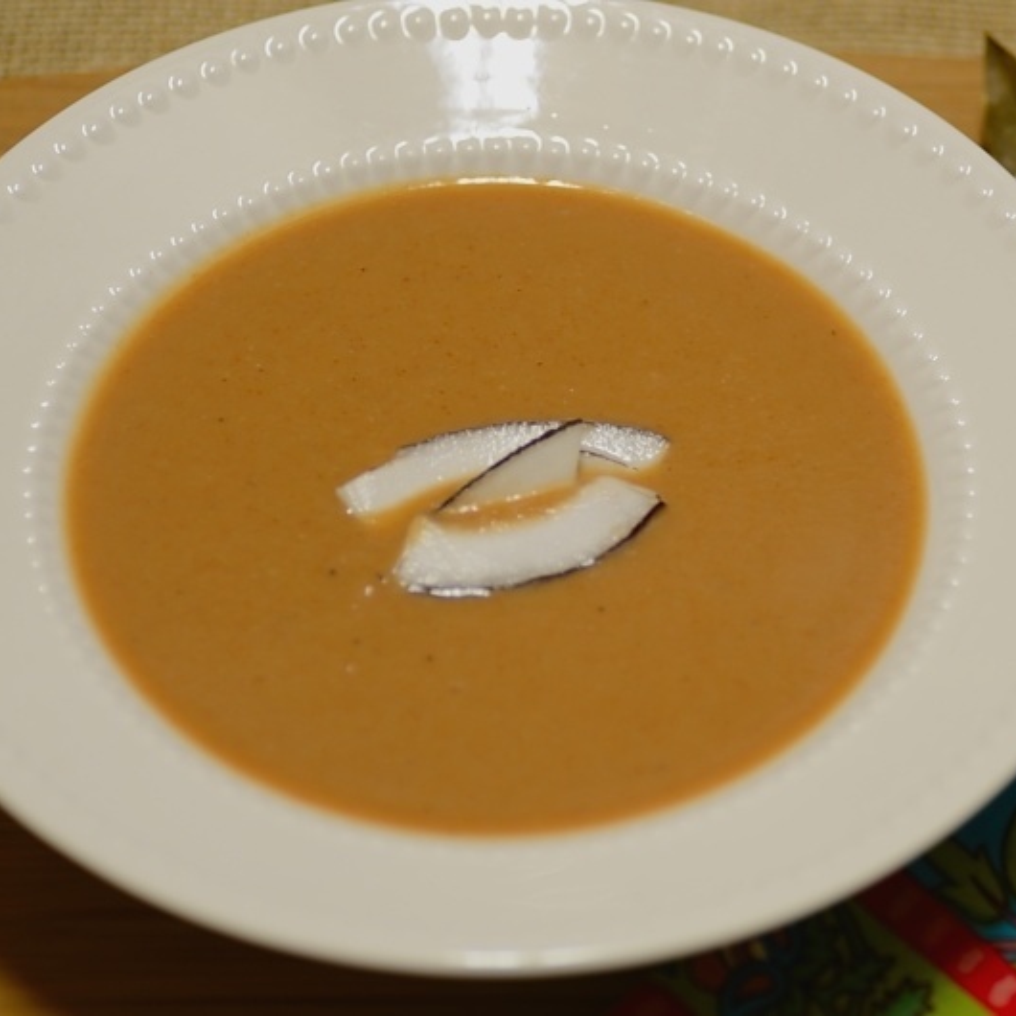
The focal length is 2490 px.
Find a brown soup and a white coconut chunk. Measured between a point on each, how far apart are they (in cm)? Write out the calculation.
Brown soup: at (539, 654), depth ≈ 43.8 cm
White coconut chunk: at (484, 455), depth ≈ 46.3 cm
Difference across the image ≈ 3.8 cm
Depth difference = 46.3 - 43.8 = 2.5 cm
Distance = √(difference across the image² + depth difference²) = √(3.8² + 2.5²) = 4.5 cm
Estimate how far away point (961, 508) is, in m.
0.46
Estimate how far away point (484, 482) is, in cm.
45.9
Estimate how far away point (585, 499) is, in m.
0.46
